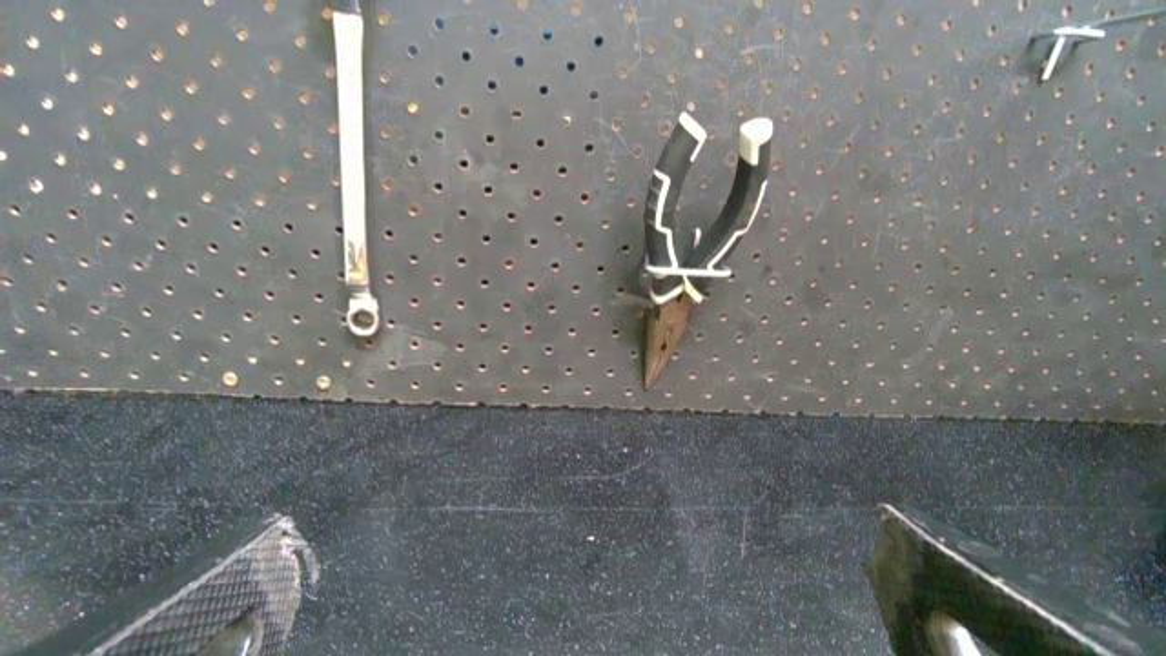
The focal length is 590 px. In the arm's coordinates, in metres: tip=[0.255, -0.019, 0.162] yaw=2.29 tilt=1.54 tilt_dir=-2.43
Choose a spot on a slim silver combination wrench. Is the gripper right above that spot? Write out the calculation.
Slim silver combination wrench: at (352, 164)
Spot straight below the gripper: below the picture
Offset right in the picture ≈ -0.128 m
Offset up in the picture ≈ 0.236 m
Picture right, in the arm's axes = (cos(yaw), sin(yaw)) = (cos(2.29), sin(2.29)) = (-0.659, 0.752)
Picture up, in the arm's axes = (-sin(yaw), cos(yaw)) = (-0.752, -0.659)
Move = offset right * picture right + offset up * picture up = -0.128 * (-0.659, 0.752) + 0.236 * (-0.752, -0.659) = (-0.093, -0.252) m
New position = tip + move = (0.255, -0.019) + (-0.093, -0.252) = (0.162, -0.271) m
Distance to move = sqrt((-0.093)^2 + (-0.252)^2) = 0.269 m
Lined up (within 0.02 m)? 0.269 >= 0.02, so no
